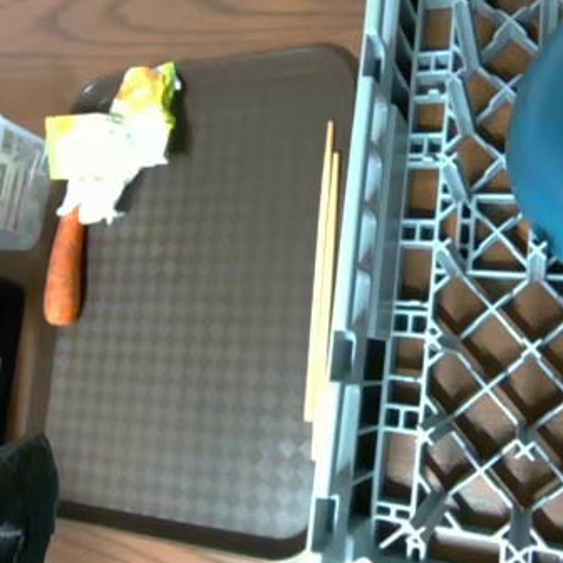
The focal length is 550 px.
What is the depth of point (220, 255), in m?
0.47
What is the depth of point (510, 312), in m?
0.38
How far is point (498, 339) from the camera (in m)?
0.38
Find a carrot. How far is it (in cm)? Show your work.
Position in the image: (66, 262)
Edge pixels: (61, 326), (67, 215)
Size in the image = sqrt((67 - 61)**2 + (326 - 215)**2) = 111 px
Actual size ~ 10.2 cm
Distance from the camera = focal length * actual size / size in the image = 550 * 10.2 / 111 = 50.5 cm
